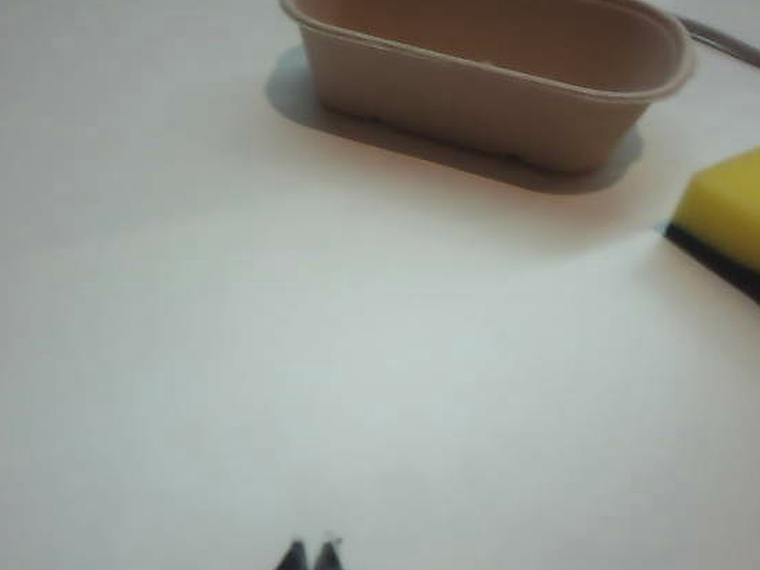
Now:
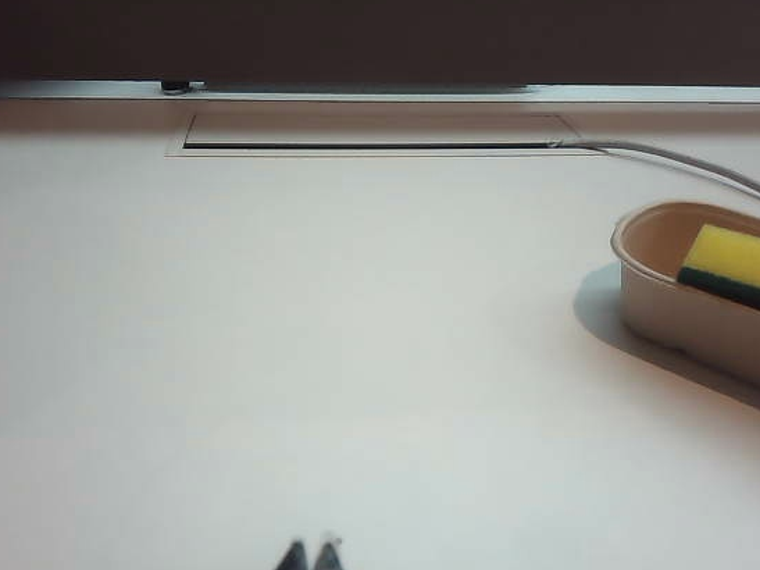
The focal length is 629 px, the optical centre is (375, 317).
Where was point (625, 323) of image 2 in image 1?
[321, 100]
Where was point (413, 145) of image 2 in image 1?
out of view
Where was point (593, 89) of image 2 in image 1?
out of view
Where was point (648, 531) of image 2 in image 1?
[336, 313]
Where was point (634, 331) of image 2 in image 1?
[329, 107]
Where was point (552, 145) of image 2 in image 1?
out of view
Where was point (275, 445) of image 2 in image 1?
out of view
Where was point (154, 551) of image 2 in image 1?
out of view
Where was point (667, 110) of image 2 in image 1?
out of view
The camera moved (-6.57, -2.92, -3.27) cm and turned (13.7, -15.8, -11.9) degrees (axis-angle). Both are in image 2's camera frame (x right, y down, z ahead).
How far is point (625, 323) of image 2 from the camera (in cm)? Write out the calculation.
Match in image 1: (321, 100)
Lens distortion: small
Without the rotation = (321, 100) rotated by (-13.7, 15.8, 11.9) degrees = (524, 267)
Parallax in x = 524 - 625 = -101 px
Pixels from centre = 524 - 375 = 149 px
Depth = (focal length · move right - pixels from centre · move ahead) / parallax = (629 · (-6.57) - 149 · (-3.27)) / (-101) = (-4132.53 - (-487.23)) / (-101) = -3645.3 / (-101) = 36.1 cm
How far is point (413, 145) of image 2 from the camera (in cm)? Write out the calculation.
Match in image 1: out of view, so can't triangulate
Estimated depth ≈ 59.3 cm
